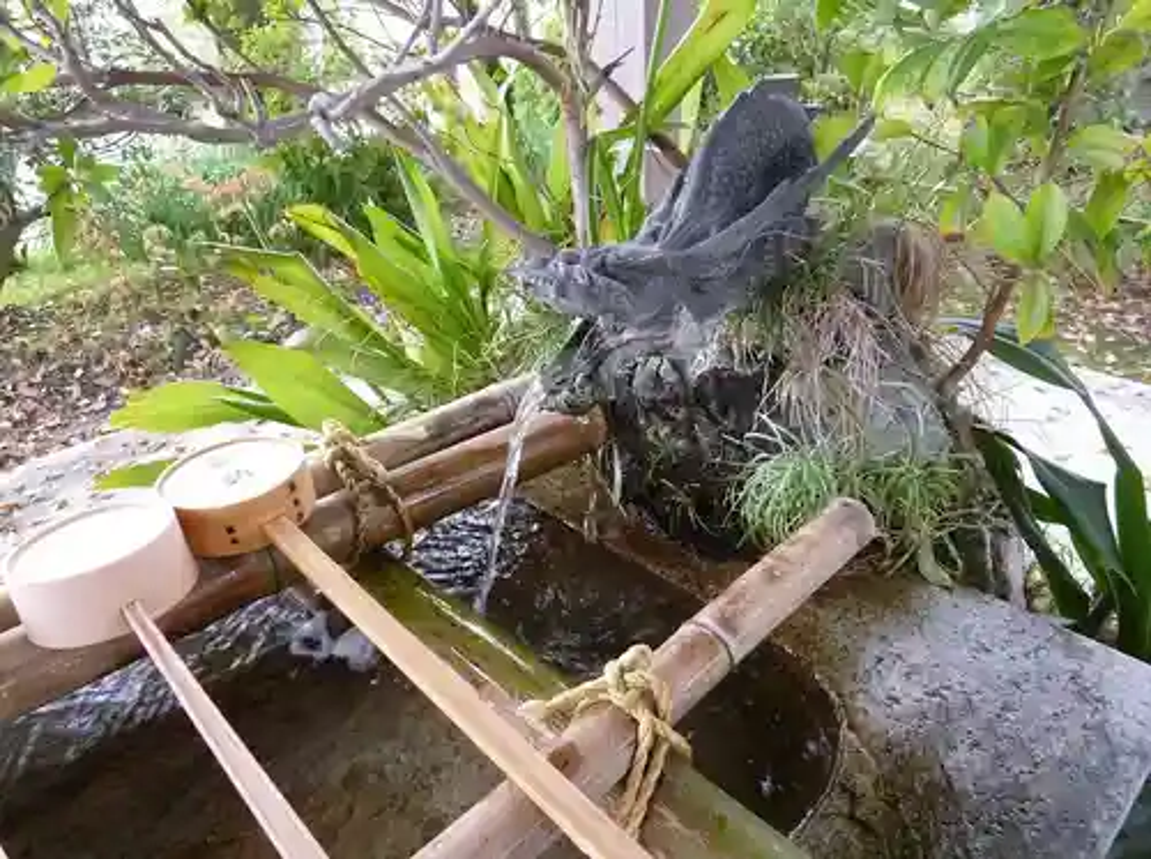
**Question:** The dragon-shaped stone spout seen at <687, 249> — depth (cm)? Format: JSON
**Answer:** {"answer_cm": 118.7}

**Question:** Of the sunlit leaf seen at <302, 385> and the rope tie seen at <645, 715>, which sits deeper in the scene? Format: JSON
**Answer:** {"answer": "sunlit leaf"}

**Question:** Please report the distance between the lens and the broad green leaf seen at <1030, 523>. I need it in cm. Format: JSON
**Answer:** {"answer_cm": 141.0}

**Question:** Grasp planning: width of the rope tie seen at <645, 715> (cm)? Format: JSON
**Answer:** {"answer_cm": 9.1}

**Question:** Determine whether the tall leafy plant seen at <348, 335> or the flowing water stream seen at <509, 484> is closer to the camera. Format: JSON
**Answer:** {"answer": "flowing water stream"}

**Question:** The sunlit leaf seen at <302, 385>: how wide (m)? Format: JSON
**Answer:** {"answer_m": 0.064}

